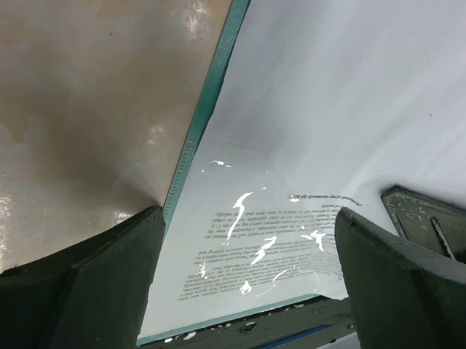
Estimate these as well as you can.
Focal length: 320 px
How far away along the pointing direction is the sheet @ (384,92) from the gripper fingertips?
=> Approximately 2.8 in.
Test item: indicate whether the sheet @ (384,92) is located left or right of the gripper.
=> The sheet @ (384,92)? right.
